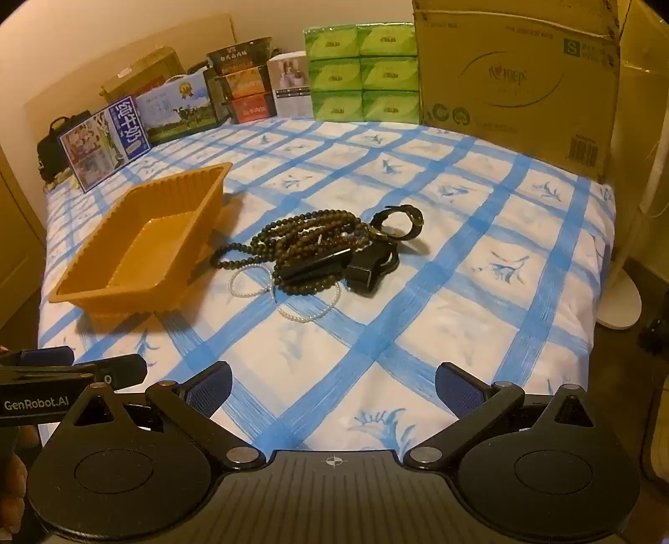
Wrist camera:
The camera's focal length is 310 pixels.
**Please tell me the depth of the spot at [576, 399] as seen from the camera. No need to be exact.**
6cm.

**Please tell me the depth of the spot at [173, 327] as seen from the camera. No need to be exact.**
30cm.

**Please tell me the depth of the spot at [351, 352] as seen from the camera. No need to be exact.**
26cm.

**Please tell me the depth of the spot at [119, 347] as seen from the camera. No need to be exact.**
29cm.

